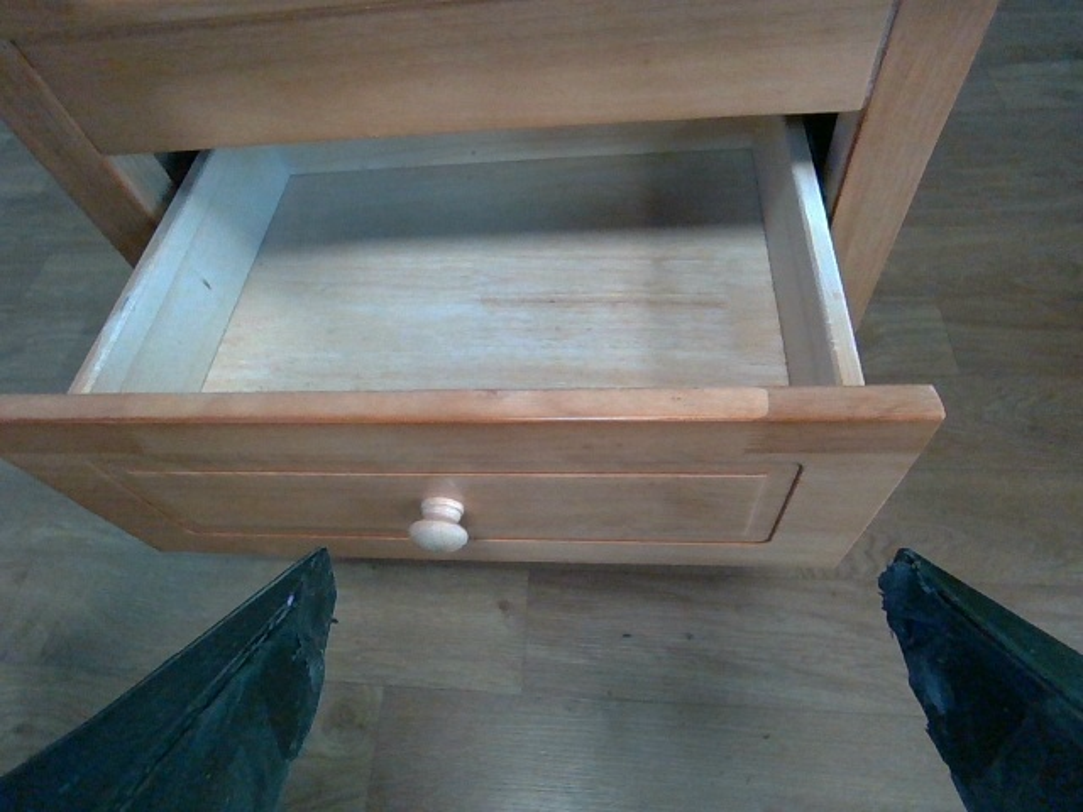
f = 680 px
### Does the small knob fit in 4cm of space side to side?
Yes

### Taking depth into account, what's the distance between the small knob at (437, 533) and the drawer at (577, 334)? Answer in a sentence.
My estimate is 16.2cm.

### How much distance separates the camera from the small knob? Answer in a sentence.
The small knob sits about 27.8cm away.

